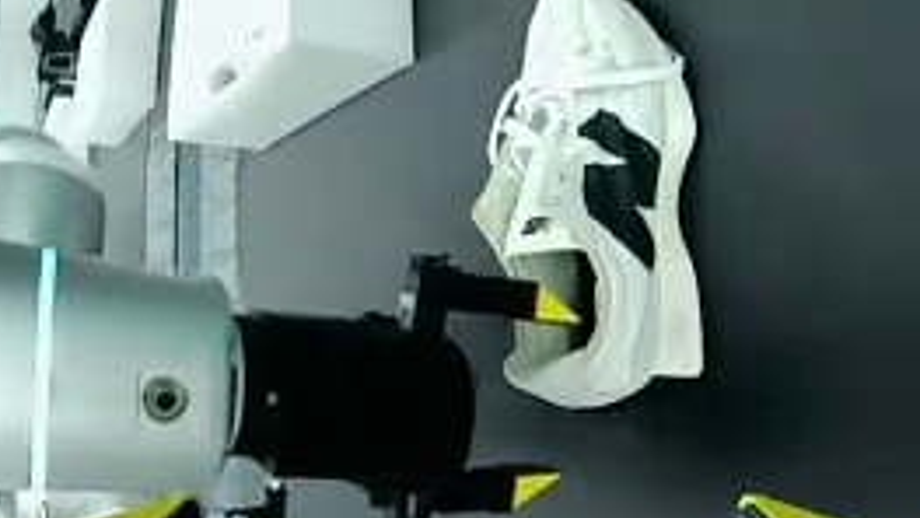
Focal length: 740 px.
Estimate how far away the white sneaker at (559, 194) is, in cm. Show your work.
Actual size ≈ 12.5 cm
Opposite edges: (480, 197), (676, 191)
Apparent size = √((676 − 480)² + (197 − 191)²) = 196 px
Distance = focal length × actual size ÷ apparent size = 740 × 12.5 ÷ 196 = 47.2 cm
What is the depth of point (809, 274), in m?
0.39
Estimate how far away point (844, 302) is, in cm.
37.5
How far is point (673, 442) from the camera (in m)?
0.46
